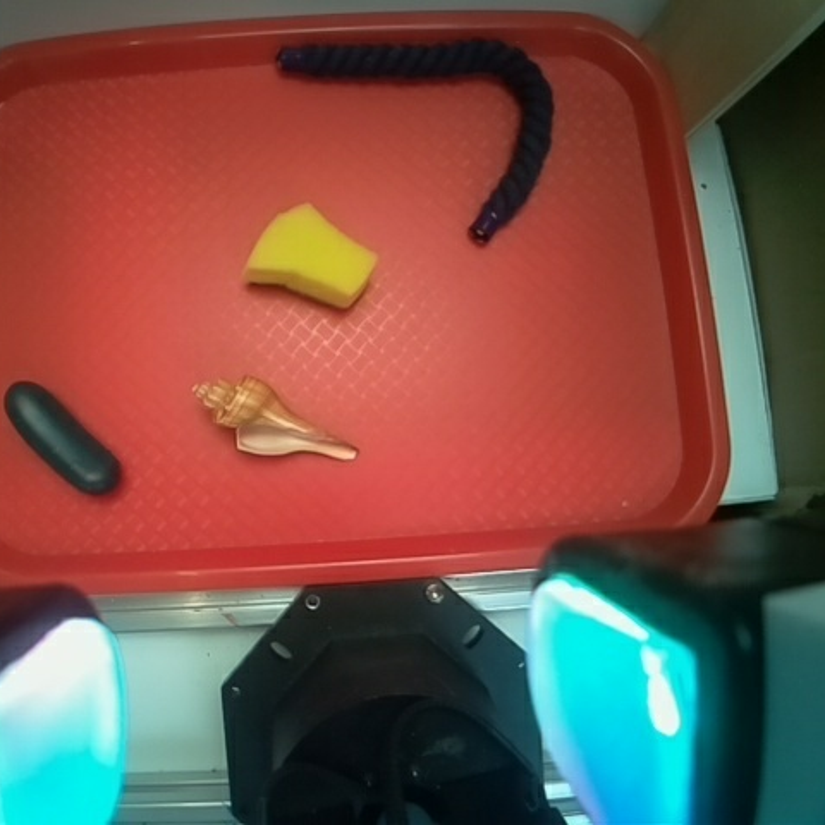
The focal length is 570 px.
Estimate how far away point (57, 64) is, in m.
0.298
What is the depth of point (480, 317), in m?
0.297
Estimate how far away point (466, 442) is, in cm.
29.2
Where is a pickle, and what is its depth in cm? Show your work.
Position in the image: (62, 437)
Edges: (8, 388), (110, 490)
Apparent span = sqrt((110 - 8)^2 + (490 - 388)^2) = 144 px
Real span ≈ 7.3 cm
Depth = focal length * real span / apparent span = 570 * 7.3 / 144 = 28.9 cm
